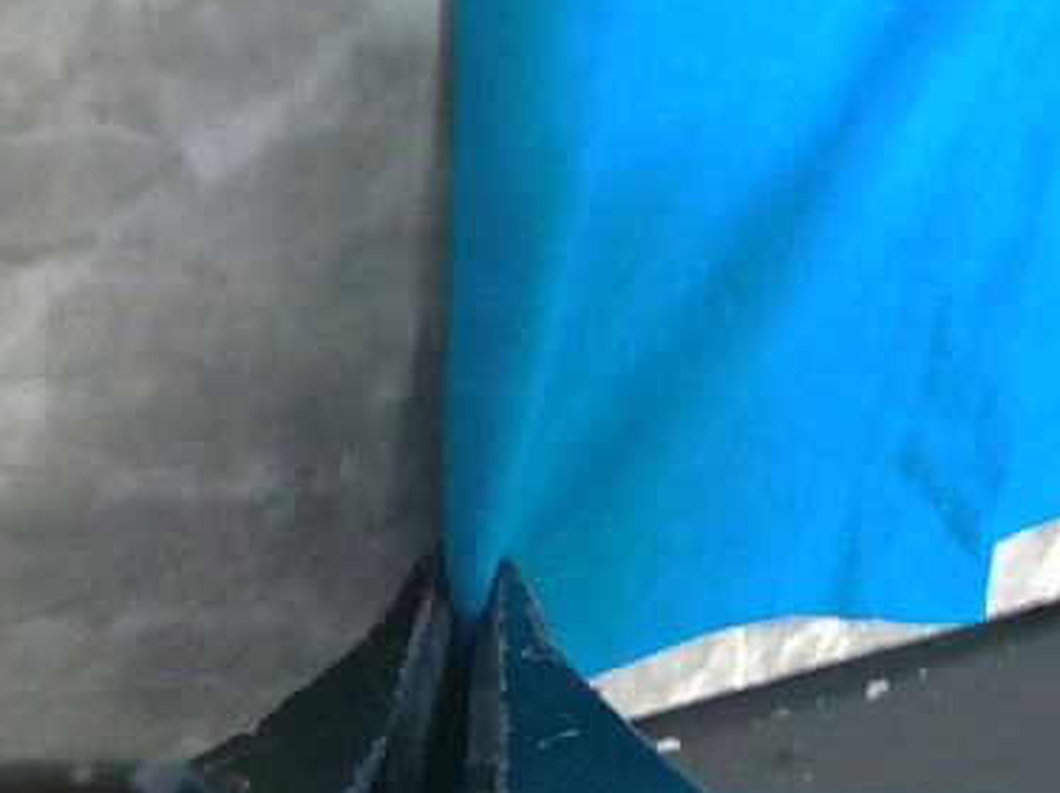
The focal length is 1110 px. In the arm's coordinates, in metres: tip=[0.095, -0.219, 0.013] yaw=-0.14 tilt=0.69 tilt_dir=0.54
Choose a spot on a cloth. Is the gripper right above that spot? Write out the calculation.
Cloth: pixel (908, 109)
Going straight down, the gripper lands at: (456, 564)
Error right in the picture ≈ 0.069 m
Error up in the picture ≈ 0.056 m
Picture right, in the arm's axes = (cos(yaw), sin(yaw)) = (cos(-0.14), sin(-0.14)) = (0.990, -0.140)
Picture up, in the arm's axes = (-sin(yaw), cos(yaw)) = (0.140, 0.990)
Move = error right · picture right + error up · picture up = 0.069 · (0.990, -0.140) + 0.056 · (0.140, 0.990) = (0.076, 0.046) m
Target = tip + move = (0.095, -0.219) + (0.076, 0.046) = (0.171, -0.173) m
Length of the move = √(0.076² + 0.046²) = 0.089 m
Lined up (within 0.02 m)? 0.089 ≥ 0.02, so no
